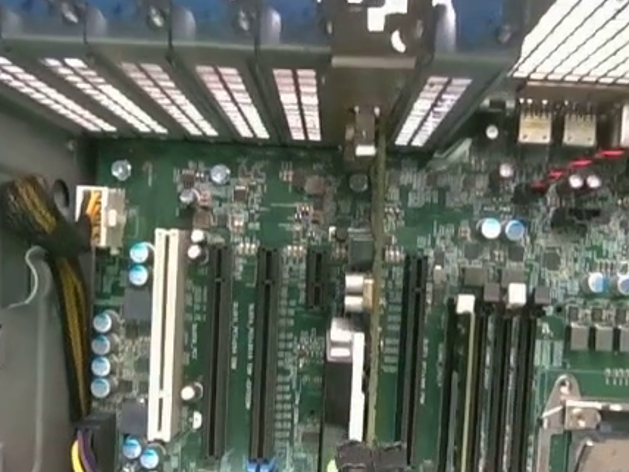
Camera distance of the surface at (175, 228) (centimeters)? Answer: 24.7 centimeters
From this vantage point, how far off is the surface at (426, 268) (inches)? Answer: 9.2 inches
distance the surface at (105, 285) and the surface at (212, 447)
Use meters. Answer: 0.082 meters
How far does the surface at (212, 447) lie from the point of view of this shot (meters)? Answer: 0.239 meters
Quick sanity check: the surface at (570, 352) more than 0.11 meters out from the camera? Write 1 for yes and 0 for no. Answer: 1
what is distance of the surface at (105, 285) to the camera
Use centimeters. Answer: 24.7 centimeters
